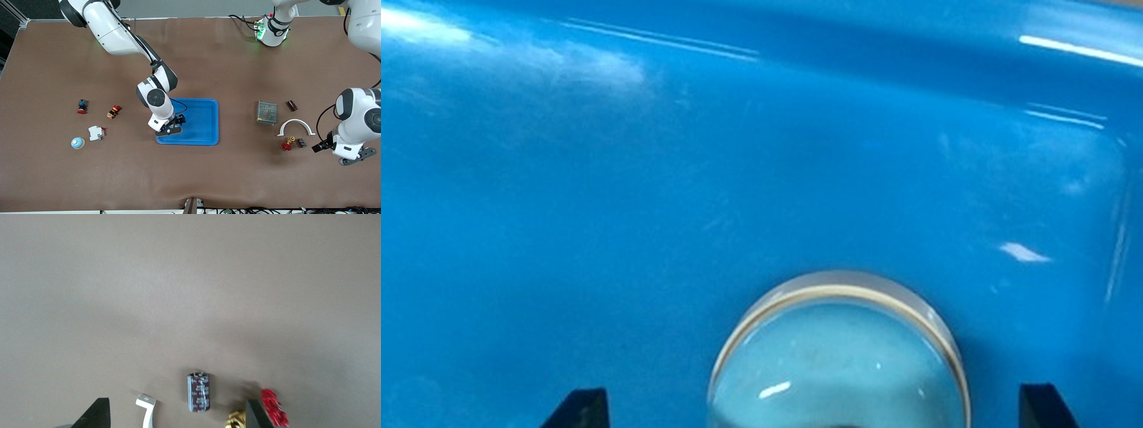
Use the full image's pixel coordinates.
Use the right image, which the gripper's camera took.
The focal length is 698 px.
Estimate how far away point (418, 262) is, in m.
0.184
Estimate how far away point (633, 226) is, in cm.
18.0
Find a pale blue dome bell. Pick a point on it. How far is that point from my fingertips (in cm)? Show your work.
Where the fingertips would meet: pixel (813, 398), depth: about 16.4 cm
Pale blue dome bell: pixel (838, 418), depth: about 14.1 cm
Ahead = object depth - fingertip depth = 14.1 - 16.4 = -2.3 cm
Right of the fingertips: about 0.6 cm
Down from the fingertips: about -0.4 cm
Distance = sqrt(ahead^2 + right^2 + down^2) = sqrt((-2.3)^2 + 0.6^2 + (-0.4)^2) = 2.4 cm
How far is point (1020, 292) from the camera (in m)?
0.174
